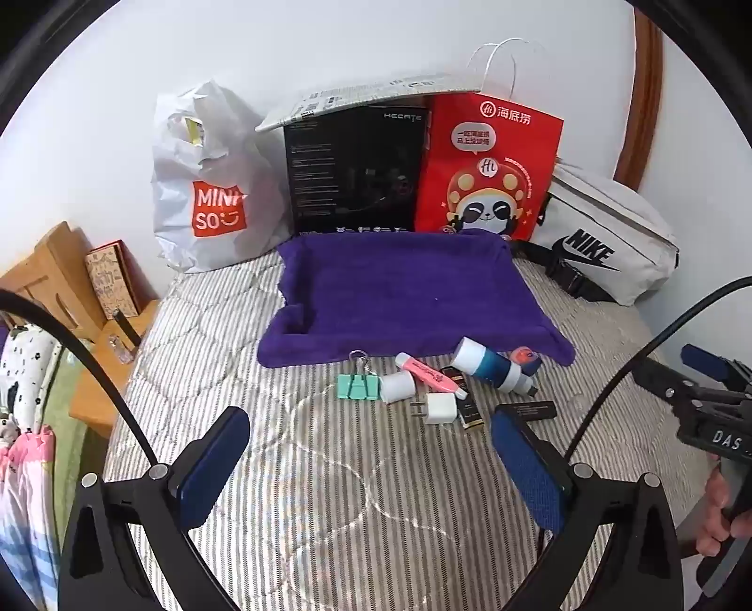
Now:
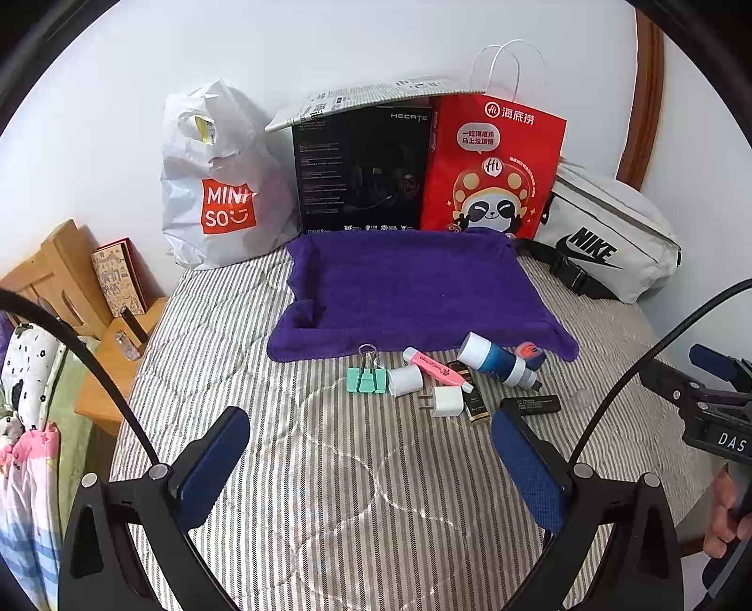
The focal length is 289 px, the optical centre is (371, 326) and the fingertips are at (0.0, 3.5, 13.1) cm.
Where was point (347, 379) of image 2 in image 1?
[338, 386]
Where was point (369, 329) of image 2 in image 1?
[360, 334]
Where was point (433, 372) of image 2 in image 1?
[426, 379]
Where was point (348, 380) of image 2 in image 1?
[339, 387]
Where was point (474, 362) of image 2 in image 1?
[468, 368]
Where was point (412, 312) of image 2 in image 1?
[405, 316]
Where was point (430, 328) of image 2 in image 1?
[423, 333]
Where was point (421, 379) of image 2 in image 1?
[413, 385]
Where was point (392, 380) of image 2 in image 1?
[383, 387]
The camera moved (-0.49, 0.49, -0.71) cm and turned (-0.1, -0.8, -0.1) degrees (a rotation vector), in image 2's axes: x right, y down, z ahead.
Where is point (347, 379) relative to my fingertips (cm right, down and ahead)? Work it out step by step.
In image 1: (338, 386)
Lens distortion: small
With the camera's turn undone = (338, 386) rotated by (0.1, 0.8, 0.1) degrees = (342, 385)
Shift in y = 385 - 379 = 6 px, too small to triangulate
Estimated depth ≈ 30.4 cm
Right of the camera = (x - centre x) × depth / focal length = (347 - 371) × 30.4 / 289 = -2.5 cm
Down from the camera = (y - centre y) × depth / focal length = (379 - 326) × 30.4 / 289 = 5.6 cm
Offset = (right, down, depth) - fingertips = (-2.5, 5.6, 30.4) - (0.0, 3.5, 13.1) = (-2.5, 2.1, 17.3) cm
Would closing now pinch that exact spot? no
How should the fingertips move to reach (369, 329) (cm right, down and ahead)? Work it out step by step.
In image 1: (360, 334)
Lens distortion: small
With the camera's turn undone = (360, 334) rotated by (0.1, 0.8, 0.1) degrees = (364, 333)
Shift in x = 364 - 369 = -5 px, too small to triangulate
Estimated depth ≈ 31.3 cm
Right of the camera = (x - centre x) × depth / focal length = (369 - 371) × 31.3 / 289 = -0.2 cm
Down from the camera = (y - centre y) × depth / focal length = (329 - 326) × 31.3 / 289 = 0.3 cm
Offset = (right, down, depth) - fingertips = (-0.2, 0.3, 31.3) - (0.0, 3.5, 13.1) = (-0.2, -3.2, 18.2) cm
Would closing now pinch that exact spot? no
